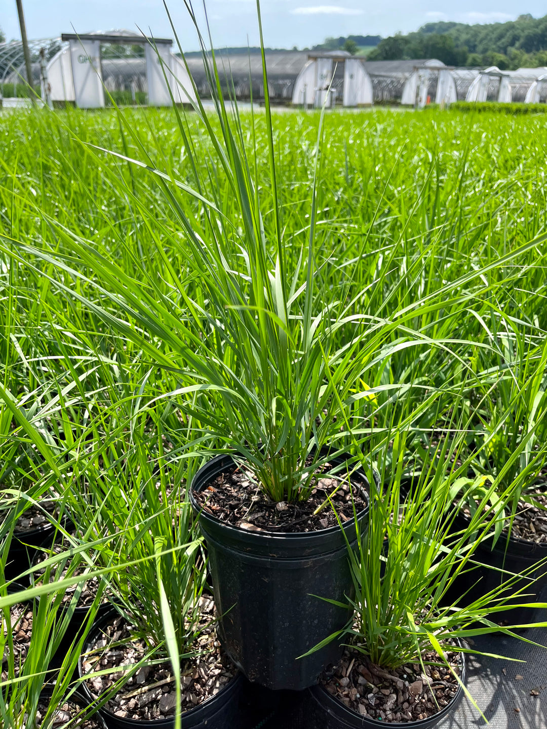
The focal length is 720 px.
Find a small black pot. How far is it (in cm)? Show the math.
Pixel: (278, 592)
Opposite edges: (230, 456), (306, 686)
Size in the image = sqrt((306 - 230)^2 + (686 - 456)^2) = 242 px
Physical size: about 21.3 cm
Depth = focal length * physical size / size in the image = 720 * 21.3 / 242 = 63.4 cm
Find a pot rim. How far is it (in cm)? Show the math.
Pixel: (265, 531)
Opposite edges: (190, 499), (366, 514)
Size in the image = sqrt((366 - 190)^2 + (514 - 499)^2) = 177 px
Physical size: about 15.3 cm
Depth = focal length * physical size / size in the image = 720 * 15.3 / 177 = 62.2 cm
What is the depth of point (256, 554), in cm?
62.1
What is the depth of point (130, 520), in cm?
62.3
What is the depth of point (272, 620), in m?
0.628
